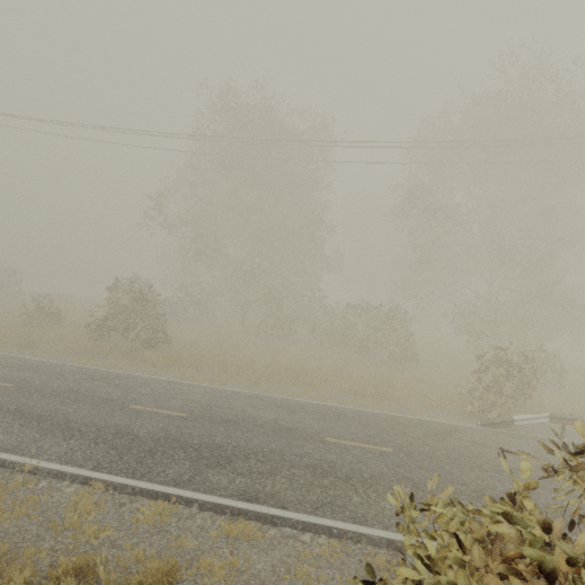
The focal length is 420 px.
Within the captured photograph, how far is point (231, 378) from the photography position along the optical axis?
17.0 metres

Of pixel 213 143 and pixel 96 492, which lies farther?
pixel 213 143

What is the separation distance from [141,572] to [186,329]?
22.9 meters

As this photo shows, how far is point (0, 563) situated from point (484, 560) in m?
6.64

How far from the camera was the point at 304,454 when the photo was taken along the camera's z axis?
9.85 meters

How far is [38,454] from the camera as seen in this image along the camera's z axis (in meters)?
8.87

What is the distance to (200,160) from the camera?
30.5 meters

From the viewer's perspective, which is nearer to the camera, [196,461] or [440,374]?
[196,461]

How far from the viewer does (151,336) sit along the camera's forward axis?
805 inches

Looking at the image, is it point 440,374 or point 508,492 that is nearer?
point 508,492

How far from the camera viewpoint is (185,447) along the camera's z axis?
381 inches

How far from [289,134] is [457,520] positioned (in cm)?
2849

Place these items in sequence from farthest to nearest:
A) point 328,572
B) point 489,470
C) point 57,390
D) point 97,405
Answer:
point 57,390
point 97,405
point 489,470
point 328,572

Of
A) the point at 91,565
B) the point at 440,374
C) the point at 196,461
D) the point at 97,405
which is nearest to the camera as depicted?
the point at 91,565

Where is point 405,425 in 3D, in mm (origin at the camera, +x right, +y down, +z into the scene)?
(3576, 4231, 12756)

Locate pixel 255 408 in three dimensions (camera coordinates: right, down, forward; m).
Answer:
(-1.18, 3.73, 12.99)

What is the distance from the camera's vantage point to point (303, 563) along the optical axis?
6310mm

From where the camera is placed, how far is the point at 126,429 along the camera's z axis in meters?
10.4

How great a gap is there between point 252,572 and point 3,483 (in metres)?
5.22

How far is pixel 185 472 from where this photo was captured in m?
8.57

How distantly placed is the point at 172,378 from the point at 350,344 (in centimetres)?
1418

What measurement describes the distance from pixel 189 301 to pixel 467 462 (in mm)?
24500

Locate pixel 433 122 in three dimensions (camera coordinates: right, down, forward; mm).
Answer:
(9626, -11347, 30024)
